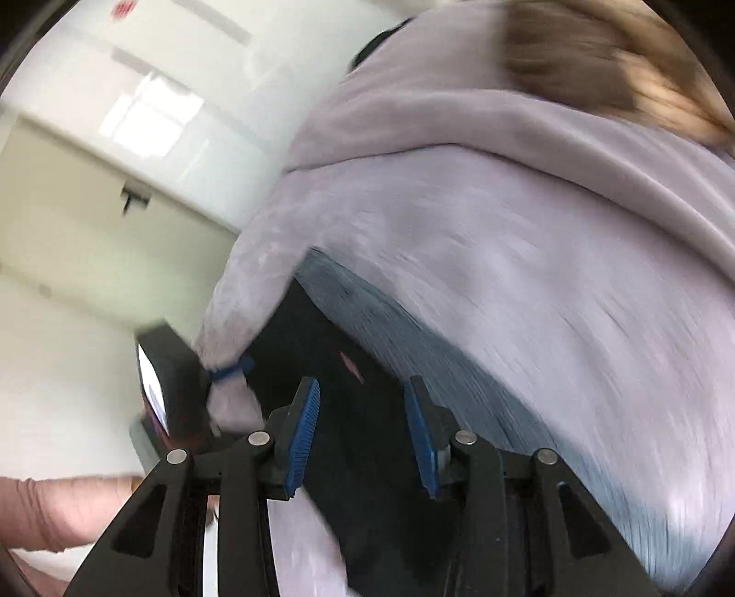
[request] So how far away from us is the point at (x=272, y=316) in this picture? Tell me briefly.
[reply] Around 35.7 centimeters.
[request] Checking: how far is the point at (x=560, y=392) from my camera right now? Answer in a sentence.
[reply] I'd estimate 16.6 centimeters.
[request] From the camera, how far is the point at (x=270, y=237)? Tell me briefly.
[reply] 44.4 centimeters or so.
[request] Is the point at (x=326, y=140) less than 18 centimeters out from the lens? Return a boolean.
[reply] False
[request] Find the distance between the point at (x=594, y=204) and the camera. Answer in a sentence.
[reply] The camera is 17.9 centimeters from the point at (x=594, y=204).
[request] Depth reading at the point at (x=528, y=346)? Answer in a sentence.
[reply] Its depth is about 19.1 centimeters.
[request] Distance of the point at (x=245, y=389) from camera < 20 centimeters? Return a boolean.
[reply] False
